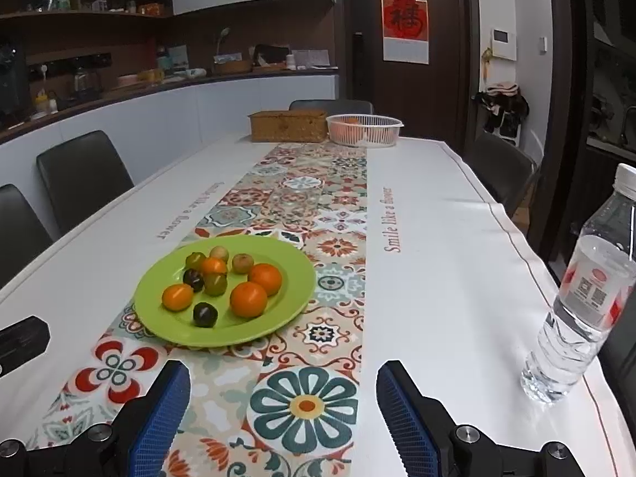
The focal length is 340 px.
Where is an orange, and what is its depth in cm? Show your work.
Position in the image: (249, 300)
Endpoints: (230, 295), (265, 305)
Apparent size = sqrt((265 - 230)^2 + (305 - 295)^2) = 36 px
Physical size: about 3.9 cm
Depth = focal length * physical size / apparent size = 340 * 3.9 / 36 = 36.8 cm
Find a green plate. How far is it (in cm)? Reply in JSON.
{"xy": [175, 327], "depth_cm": 34.1}
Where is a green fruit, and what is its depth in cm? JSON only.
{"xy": [215, 282], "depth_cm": 39.2}
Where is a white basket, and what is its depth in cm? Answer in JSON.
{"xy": [350, 130], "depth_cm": 97.3}
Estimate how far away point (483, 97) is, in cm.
168.8
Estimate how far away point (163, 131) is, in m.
1.628
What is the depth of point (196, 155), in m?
1.020
